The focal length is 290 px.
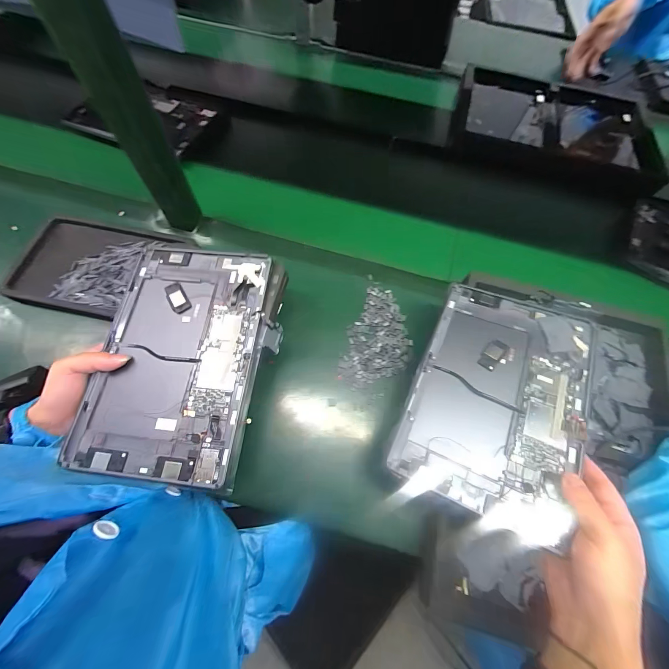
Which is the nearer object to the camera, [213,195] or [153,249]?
[153,249]

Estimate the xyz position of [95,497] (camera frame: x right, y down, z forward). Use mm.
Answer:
(-207, 141, 252)

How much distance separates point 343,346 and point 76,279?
41.3 cm

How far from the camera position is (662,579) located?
0.846ft

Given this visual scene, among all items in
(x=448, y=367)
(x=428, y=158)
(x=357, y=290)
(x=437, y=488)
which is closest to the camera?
(x=437, y=488)

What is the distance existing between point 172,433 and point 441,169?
2.329ft

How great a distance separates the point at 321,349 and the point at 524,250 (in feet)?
1.329

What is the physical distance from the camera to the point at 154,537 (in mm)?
273

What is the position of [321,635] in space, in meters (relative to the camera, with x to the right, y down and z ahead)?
(-0.038, 0.850, 0.820)

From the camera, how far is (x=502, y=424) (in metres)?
0.307

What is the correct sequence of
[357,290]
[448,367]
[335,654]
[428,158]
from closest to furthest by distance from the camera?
1. [448,367]
2. [357,290]
3. [428,158]
4. [335,654]

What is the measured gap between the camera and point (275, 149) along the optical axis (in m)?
0.687

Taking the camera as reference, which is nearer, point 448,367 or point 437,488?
point 437,488

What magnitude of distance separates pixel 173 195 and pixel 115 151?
279 millimetres

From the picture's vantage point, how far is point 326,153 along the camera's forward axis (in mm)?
681

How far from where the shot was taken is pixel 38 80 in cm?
72.1

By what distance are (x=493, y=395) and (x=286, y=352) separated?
273mm

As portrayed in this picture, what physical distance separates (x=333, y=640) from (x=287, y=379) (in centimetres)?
88.5

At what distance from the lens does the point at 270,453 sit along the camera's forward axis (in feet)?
1.270

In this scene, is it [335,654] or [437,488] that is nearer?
[437,488]

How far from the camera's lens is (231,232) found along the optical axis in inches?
19.58

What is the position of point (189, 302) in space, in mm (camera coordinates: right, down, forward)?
(-171, -38, 343)

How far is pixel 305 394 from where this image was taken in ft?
1.348
